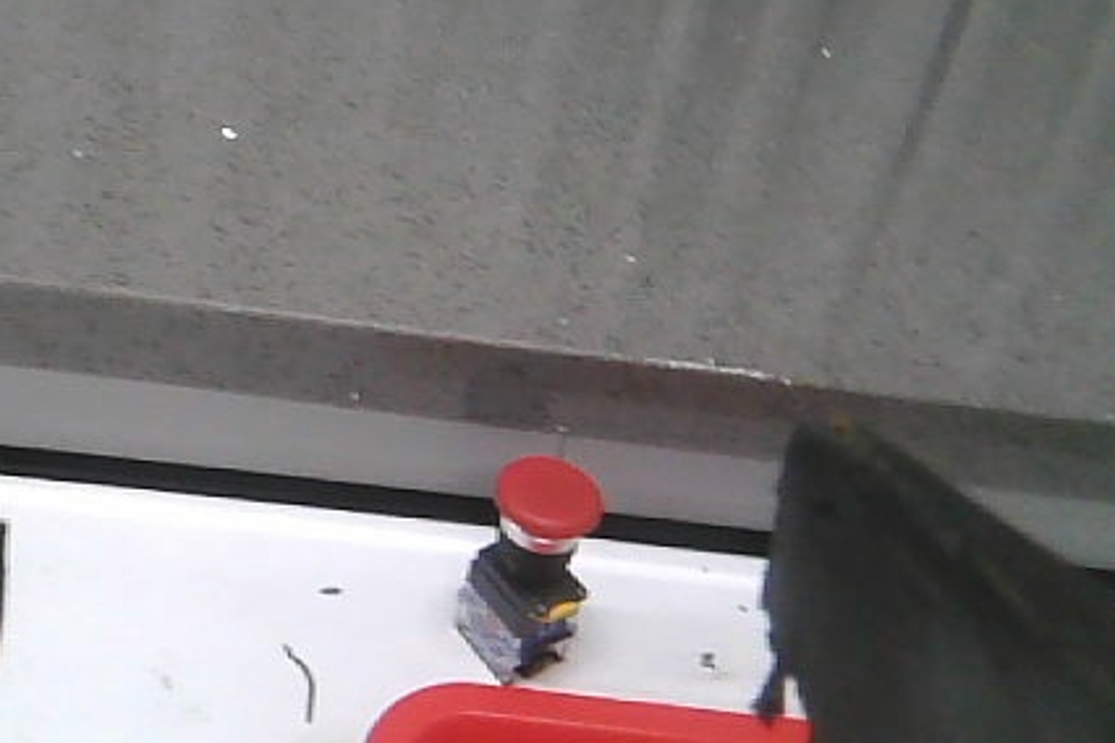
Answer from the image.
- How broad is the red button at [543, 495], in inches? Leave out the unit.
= 1.5
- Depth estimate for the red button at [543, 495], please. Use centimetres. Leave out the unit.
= 45.1
